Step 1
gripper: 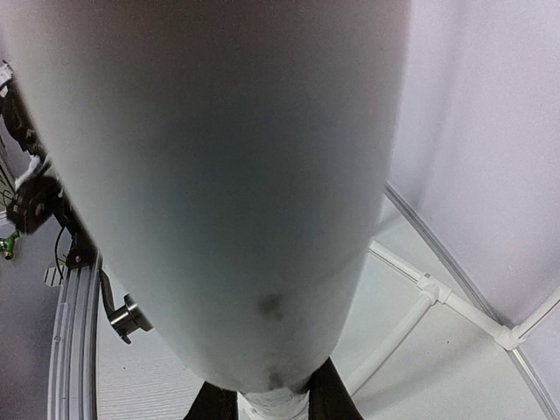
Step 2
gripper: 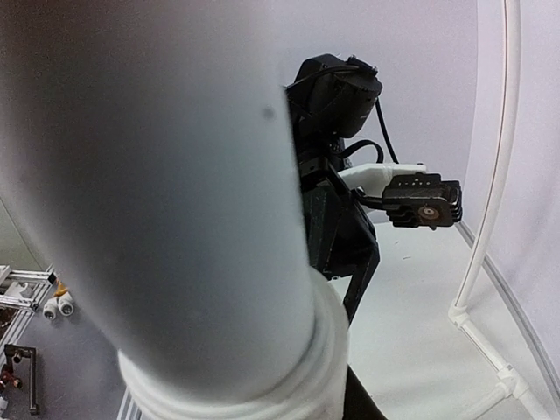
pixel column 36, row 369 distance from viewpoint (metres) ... 0.496
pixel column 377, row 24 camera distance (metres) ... 0.562
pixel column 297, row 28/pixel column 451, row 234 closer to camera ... pixel column 297, row 28
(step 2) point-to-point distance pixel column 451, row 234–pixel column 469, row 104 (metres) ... 0.354
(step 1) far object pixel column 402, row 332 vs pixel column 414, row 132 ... pixel column 414, row 132
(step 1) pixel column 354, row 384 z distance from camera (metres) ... 0.393
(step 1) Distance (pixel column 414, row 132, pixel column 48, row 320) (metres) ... 0.905
